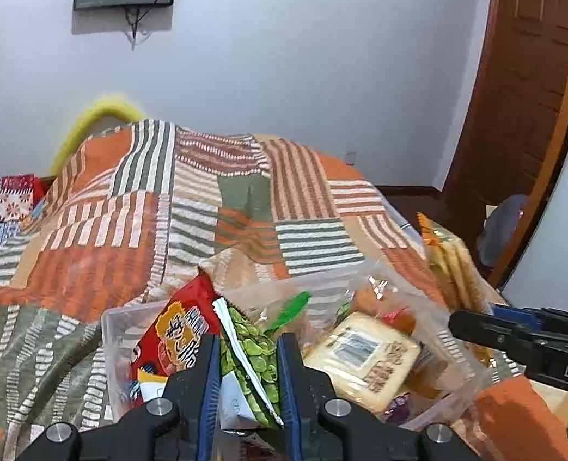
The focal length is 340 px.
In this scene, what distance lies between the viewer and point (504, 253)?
3.975ft

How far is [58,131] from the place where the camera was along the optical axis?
1.16 m

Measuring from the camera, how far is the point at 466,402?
0.21 m

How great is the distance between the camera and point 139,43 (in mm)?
1135

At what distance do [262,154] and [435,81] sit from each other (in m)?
1.70

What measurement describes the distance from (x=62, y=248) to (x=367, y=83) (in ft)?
5.63

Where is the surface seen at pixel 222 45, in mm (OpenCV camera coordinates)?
(-247, -813, 1289)

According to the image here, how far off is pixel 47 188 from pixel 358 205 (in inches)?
30.45

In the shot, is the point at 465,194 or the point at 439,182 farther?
the point at 439,182

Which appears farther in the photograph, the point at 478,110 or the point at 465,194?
the point at 465,194

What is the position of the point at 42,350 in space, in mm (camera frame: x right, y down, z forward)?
(-195, 95, 208)

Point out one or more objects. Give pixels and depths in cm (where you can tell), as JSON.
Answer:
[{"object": "green pea snack packet", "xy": [250, 370], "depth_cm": 10.3}, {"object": "patchwork striped bedspread", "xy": [152, 211], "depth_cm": 46.1}, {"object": "red packet", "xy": [179, 336], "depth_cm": 19.6}, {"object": "tan cracker block", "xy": [365, 361], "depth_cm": 17.8}, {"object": "clear plastic bin", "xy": [440, 413]}, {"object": "wooden door", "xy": [522, 69]}]

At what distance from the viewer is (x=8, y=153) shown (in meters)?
1.08

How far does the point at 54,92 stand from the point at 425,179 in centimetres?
233.0

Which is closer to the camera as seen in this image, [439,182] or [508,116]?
[508,116]

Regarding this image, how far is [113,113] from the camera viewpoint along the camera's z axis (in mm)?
1227

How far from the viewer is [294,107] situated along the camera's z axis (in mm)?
1600

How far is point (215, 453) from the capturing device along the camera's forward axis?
0.12 meters
